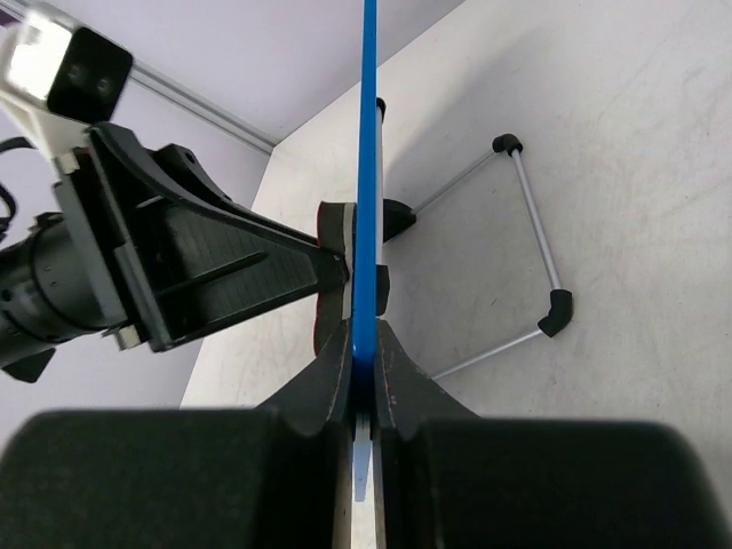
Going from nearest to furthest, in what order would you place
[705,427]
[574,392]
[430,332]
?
[705,427] < [574,392] < [430,332]

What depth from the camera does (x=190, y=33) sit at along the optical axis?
634 millimetres

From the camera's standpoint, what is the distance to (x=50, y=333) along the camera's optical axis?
8.83 inches

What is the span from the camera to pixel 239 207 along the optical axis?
0.701ft

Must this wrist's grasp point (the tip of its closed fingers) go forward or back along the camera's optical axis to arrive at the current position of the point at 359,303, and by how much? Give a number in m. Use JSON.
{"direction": "back", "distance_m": 0.031}

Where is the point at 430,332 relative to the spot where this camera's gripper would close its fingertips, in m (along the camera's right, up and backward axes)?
(0.045, -0.018, -0.159)

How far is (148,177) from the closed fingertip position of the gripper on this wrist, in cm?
11.8

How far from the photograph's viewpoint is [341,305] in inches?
7.98

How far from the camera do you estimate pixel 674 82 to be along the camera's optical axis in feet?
0.752

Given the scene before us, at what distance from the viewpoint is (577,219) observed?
24.6 cm

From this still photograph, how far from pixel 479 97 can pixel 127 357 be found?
0.676m

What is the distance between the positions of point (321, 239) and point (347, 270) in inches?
0.72

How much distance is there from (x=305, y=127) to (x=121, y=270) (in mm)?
600

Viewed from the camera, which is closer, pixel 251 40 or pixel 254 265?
pixel 254 265

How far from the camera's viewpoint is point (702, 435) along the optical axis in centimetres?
16.5

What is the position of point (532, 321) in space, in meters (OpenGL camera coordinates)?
(0.090, -0.023, -0.243)

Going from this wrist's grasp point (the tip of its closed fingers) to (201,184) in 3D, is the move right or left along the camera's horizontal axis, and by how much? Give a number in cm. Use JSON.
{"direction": "left", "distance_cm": 7.8}

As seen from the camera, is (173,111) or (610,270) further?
(173,111)

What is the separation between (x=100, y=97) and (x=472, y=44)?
32.5 cm

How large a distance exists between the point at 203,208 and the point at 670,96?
0.240 metres

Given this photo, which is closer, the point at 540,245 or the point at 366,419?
the point at 366,419

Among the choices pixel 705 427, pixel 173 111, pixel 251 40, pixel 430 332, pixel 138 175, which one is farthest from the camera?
pixel 173 111

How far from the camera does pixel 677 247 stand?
19.8 centimetres

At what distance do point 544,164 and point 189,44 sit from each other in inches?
23.70

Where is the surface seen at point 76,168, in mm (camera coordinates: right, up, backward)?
(-125, 48, -190)

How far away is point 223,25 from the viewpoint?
1.967 feet

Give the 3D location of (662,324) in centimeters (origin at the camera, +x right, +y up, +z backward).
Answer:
(12.7, -1.9, -19.0)
